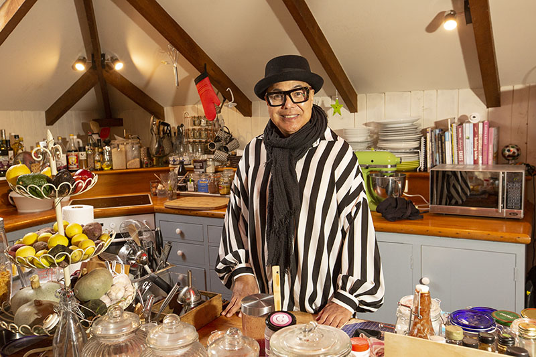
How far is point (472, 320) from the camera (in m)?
0.988
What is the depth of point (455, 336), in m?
0.874
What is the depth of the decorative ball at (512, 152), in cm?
293.6
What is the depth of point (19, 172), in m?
1.023
